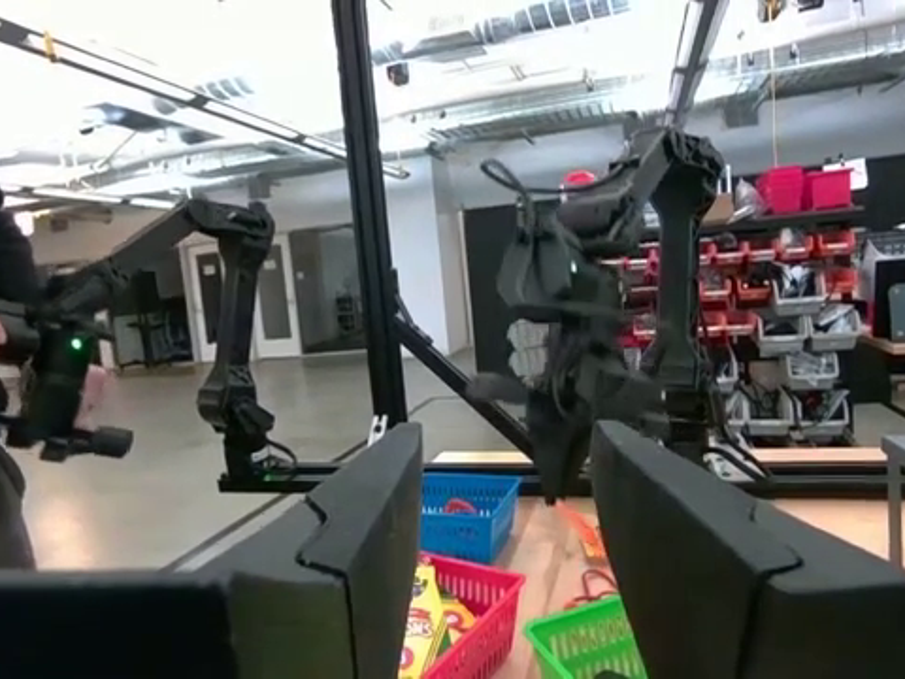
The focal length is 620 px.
Input: What is the depth gap between the gripper fingertips and the green tray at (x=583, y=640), along the approach direction only?
Output: 8.0 in
Input: I need to point straight at the green tray. How much left/right, how much up/down?
Output: 3.0 in to the right, 10.3 in down
